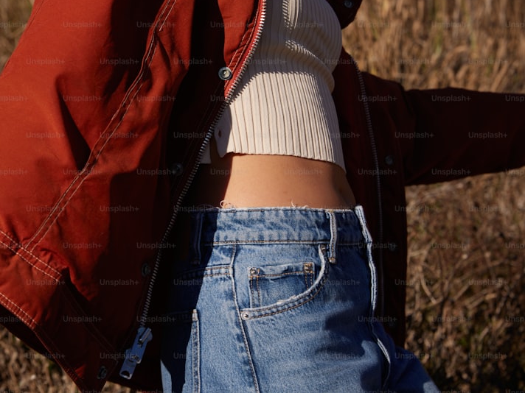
Quick question, how long is the belt loop at 332,236 in m? Tell me briefly.

Maybe 0.07 m.

Please report the distance between the lens and the belt loop at 332,236. Answer in m. Answer in a sentence.

That's 1.38 m.

What's the range from the camera to the denim waistband in m? Tell me briefly.

Depth: 1.36 m.

